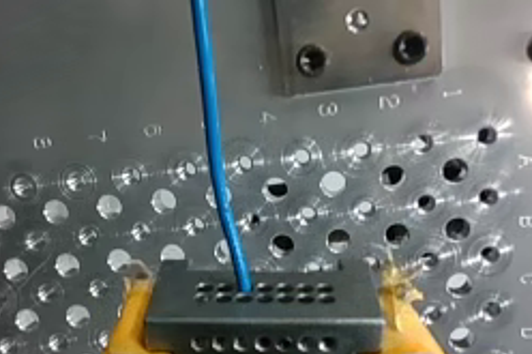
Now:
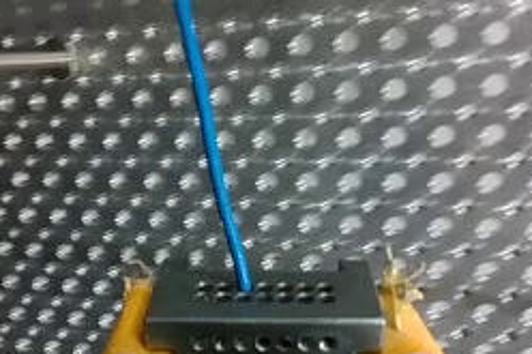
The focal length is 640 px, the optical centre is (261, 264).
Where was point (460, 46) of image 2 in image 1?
[26, 226]
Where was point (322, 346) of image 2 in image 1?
moved
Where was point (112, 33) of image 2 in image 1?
out of view
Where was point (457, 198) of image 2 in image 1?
out of view
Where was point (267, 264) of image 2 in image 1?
out of view
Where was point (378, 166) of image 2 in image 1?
out of view
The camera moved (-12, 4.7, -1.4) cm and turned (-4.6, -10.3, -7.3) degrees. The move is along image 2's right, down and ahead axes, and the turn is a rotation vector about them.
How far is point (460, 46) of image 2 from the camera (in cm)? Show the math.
Same point in image 1: (26, 226)
Lens distortion: small
Corrected for the turn = (26, 226) rotated by (4.6, 10.3, 7.3) degrees = (157, 156)
Parallax in x = 157 - 460 = -303 px
Pixels from centre = 157 - 261 = -104 px
Depth = (focal length * move right - pixels from centre * move ahead) / parallax = (640 * (-12) - (-104) * (-1.4)) / (-303) = (-7680 - 145.6) / (-303) = -7825.6 / (-303) = 25.8 cm
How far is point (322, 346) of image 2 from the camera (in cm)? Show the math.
Same point in image 1: it moved, so can't triangulate
Estimated depth ~ 11.7 cm
